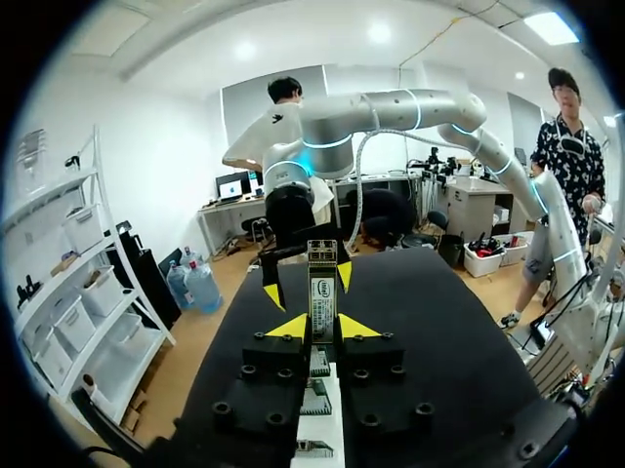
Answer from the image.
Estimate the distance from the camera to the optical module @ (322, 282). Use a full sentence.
Along the camera's viewing axis, the optical module @ (322, 282) is 107mm out.
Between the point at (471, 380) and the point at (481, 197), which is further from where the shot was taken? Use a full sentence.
Between the point at (481, 197) and the point at (471, 380), the more distant from the lens is the point at (481, 197).
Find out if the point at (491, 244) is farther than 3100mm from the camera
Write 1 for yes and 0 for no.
0
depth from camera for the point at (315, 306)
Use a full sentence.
The distance from the camera to the point at (315, 306) is 109mm.
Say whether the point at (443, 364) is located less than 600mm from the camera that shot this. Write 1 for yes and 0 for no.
1
